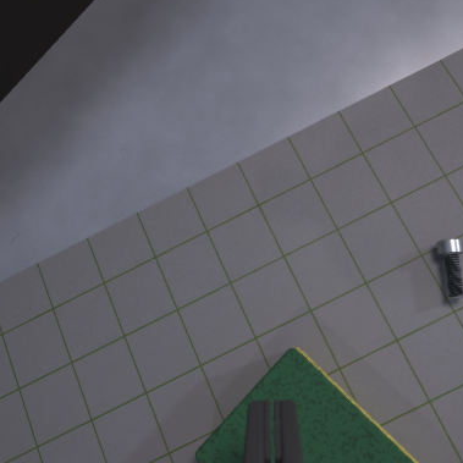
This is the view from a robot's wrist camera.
(1) How far sideways must you move the gripper to be aligned with the bolt seen at column 452, row 265? (Unit: m) Answer in a sentence.
Solution: Compared with the fingertips, the bolt seen at column 452, row 265 sits off to the side by 0.090m to the right.
(2) Compute the displacement from the fingertips to the point at column 54, row 412 in the end-effector frame. (Unit: m) Answer in a sentence.
Solution: I can touch the point at column 54, row 412 with my fingertips by moving 0.114m to the left, 0.084m down and 0.077m forward.
(3) What's the camera's distance to the bolt seen at column 452, row 265? (Unit: m) Answer in a sentence.
Solution: Seen from the camera, the bolt seen at column 452, row 265 lies at a depth of 0.235m.
